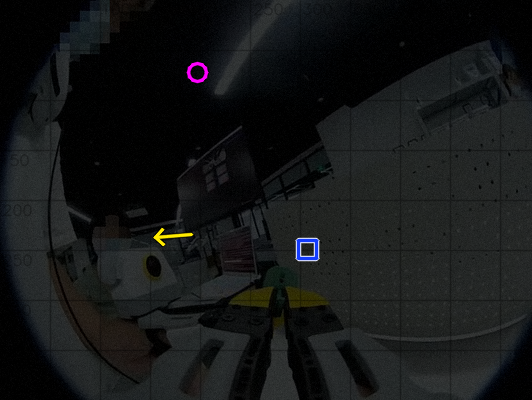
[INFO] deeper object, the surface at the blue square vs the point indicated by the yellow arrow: the point indicated by the yellow arrow
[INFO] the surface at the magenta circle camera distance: 56.6 in
